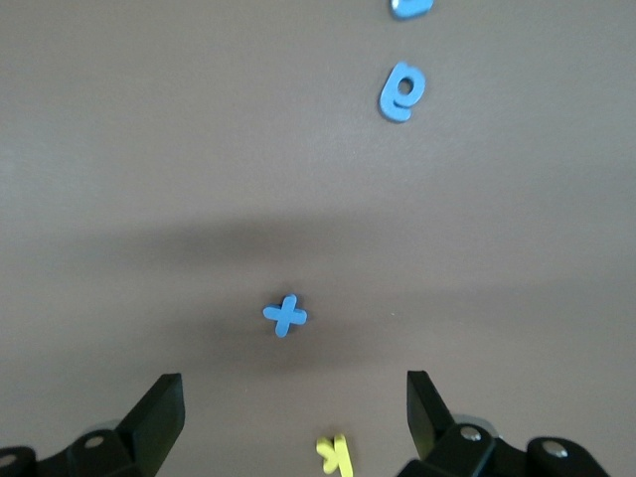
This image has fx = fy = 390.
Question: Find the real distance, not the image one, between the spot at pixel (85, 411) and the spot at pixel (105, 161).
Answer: ~0.188 m.

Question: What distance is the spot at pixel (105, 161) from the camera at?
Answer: ~0.259 m.

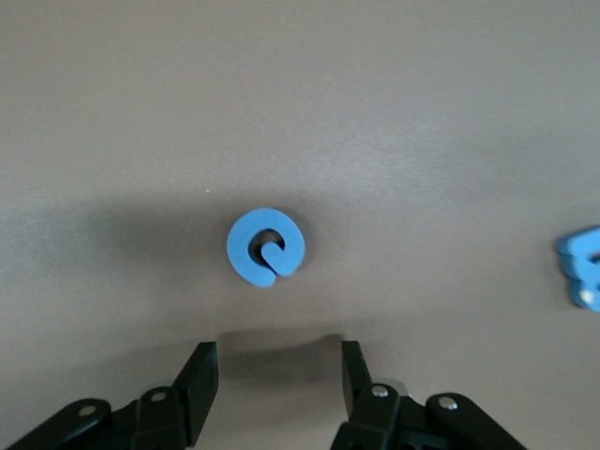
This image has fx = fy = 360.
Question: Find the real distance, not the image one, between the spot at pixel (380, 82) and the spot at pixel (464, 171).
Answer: ~0.055 m.

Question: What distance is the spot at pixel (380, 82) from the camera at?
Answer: ~0.159 m.

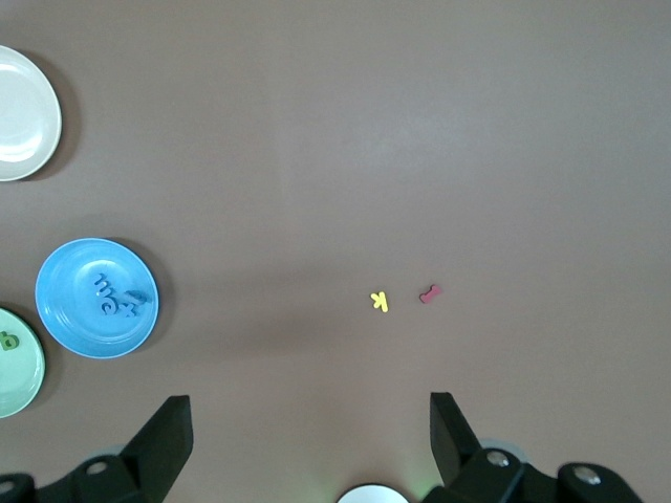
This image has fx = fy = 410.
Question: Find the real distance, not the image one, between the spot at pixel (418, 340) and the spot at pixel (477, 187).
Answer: ~0.263 m.

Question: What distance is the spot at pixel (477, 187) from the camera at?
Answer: ~0.631 m.

